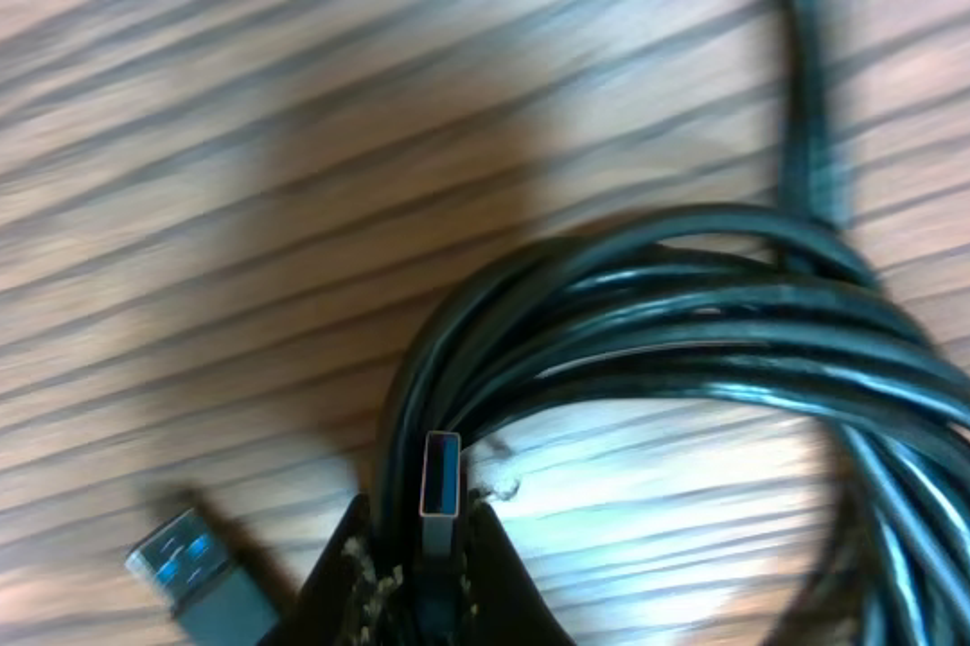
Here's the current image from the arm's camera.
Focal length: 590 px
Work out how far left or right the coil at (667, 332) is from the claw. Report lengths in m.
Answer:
0.034 m to the right, roughly.
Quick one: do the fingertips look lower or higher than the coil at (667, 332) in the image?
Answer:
The fingertips are lower in the image.
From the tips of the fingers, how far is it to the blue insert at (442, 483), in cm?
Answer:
Looks like 2.3 cm.
